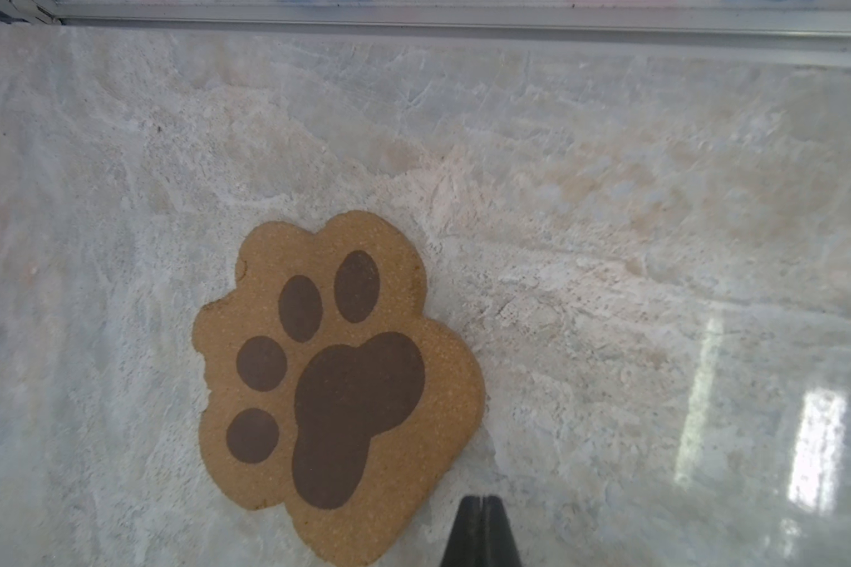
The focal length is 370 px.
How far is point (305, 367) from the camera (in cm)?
14.3
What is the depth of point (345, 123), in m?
0.156
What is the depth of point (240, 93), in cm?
17.4
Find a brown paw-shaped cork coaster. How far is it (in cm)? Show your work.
Pixel: (343, 414)
Opposite edges: (238, 504), (417, 254)
Apparent size = sqrt((417 - 238)**2 + (504 - 254)**2) = 307 px
Real size ~ 11.3 cm
Distance from the camera = focal length * real size / apparent size = 370 * 11.3 / 307 = 13.6 cm
